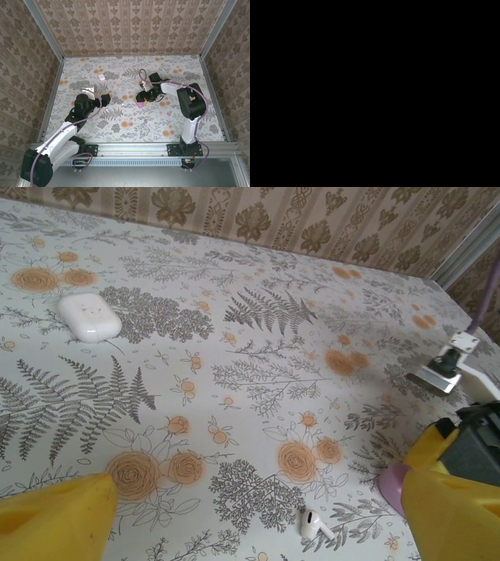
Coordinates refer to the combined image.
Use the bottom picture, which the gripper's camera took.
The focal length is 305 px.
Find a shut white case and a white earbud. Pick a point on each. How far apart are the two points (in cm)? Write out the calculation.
Shut white case: pixel (90, 316), depth ≈ 28.6 cm
White earbud: pixel (312, 524), depth ≈ 24.4 cm
Gap across the image ≈ 26.9 cm
Depth gap = 28.6 − 24.4 = 4.2 cm
Total distance = √(gap across the image² + depth gap²) = √(26.9² + 4.2²) = 27.2 cm
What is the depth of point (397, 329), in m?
0.537
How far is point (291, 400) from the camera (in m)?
0.338
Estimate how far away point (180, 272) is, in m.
0.412
